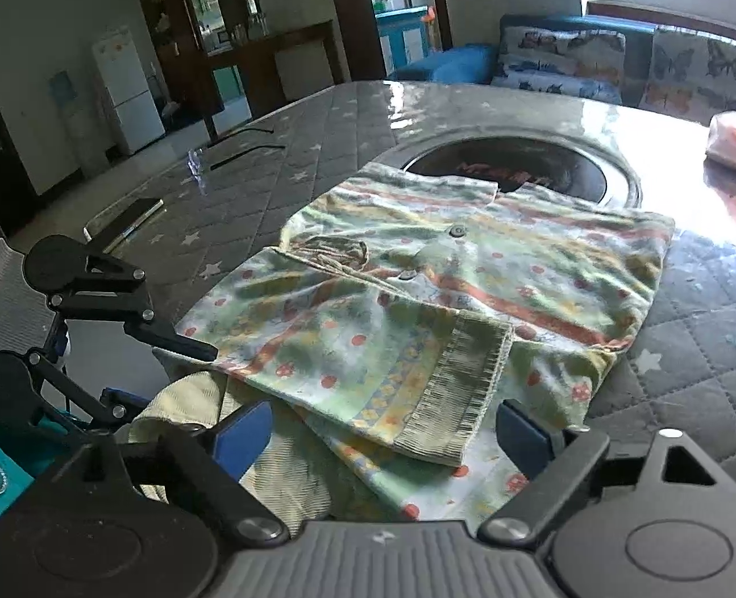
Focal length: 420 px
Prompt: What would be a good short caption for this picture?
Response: Robot gripper with a partly folded garment

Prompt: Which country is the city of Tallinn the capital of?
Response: Tallinn is the capital of Estonia.

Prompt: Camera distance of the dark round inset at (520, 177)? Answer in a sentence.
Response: Looking through the camera, the dark round inset at (520, 177) is about 41.7 centimetres away.

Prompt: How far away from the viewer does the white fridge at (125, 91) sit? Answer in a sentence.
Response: The camera is separated from the white fridge at (125, 91) by 358.8 centimetres.

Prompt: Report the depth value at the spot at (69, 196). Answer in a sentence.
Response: In this image, the depth of the spot at (69, 196) is roughly 363.5 centimetres.

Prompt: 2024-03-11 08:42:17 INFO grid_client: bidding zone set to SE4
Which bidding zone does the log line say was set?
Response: SE4

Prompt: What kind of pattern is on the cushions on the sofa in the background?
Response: The cushions are pale with a butterfly print.

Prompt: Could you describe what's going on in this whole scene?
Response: A patterned child-sized garment lies partly folded on a round table with a quilted, star-dotted covering, with black gripper parts in the foreground. Behind the table are a blue sofa with butterfly cushions, a white fridge and some dark wooden furniture. Bright light shines off the right side of the table.

